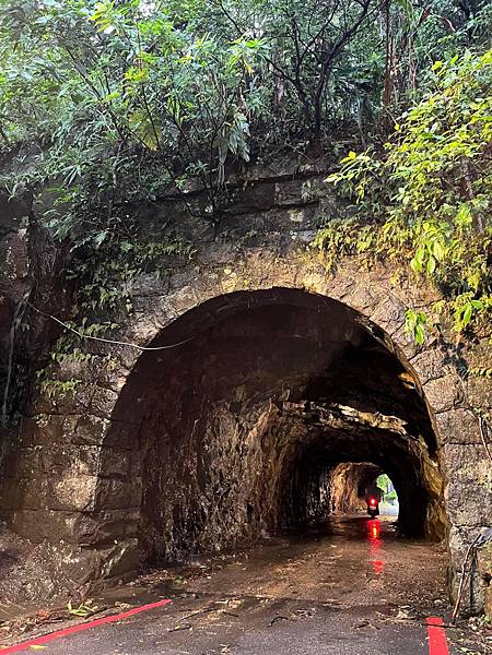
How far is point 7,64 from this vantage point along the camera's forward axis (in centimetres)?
518

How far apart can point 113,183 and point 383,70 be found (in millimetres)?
2770

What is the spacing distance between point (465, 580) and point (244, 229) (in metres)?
3.49

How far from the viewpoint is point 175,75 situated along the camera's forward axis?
4699 mm

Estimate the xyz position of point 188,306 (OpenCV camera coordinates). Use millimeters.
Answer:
(-541, -201, 5340)

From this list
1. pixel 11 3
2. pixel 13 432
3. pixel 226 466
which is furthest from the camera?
pixel 226 466

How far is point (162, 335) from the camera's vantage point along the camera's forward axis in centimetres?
544

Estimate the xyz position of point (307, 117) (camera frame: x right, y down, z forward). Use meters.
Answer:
(0.57, -1.94, 5.23)

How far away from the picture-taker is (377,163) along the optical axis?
4332mm

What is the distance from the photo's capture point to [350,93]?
206 inches

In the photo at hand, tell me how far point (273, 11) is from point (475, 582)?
4.84 meters

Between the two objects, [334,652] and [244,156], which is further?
[244,156]

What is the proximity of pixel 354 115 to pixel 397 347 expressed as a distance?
2193 millimetres

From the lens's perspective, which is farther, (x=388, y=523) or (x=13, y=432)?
(x=388, y=523)

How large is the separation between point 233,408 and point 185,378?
1.96 metres

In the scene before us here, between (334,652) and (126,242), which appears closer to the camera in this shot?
(334,652)

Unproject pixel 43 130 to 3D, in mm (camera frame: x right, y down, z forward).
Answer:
(-2049, -1994, 5723)

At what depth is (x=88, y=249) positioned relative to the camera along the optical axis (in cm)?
574

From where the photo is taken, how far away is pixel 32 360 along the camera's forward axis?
562 cm

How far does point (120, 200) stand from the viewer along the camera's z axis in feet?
18.7

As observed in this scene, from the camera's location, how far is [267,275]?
17.1 ft

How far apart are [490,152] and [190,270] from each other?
277 centimetres

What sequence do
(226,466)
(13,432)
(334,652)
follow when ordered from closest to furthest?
1. (334,652)
2. (13,432)
3. (226,466)
